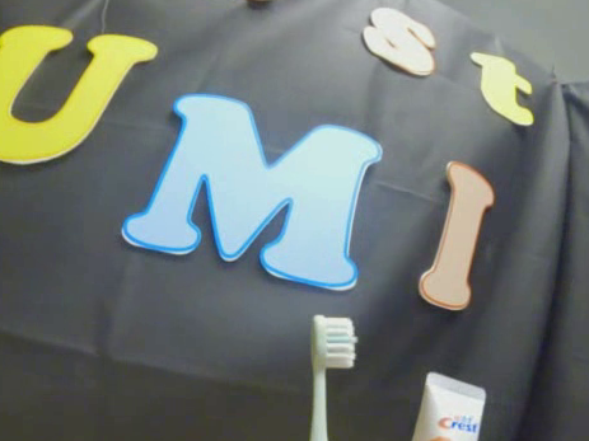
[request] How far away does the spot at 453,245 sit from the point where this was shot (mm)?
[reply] 836 millimetres
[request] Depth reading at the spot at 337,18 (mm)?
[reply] 891 millimetres
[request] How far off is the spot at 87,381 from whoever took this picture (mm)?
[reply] 565 millimetres
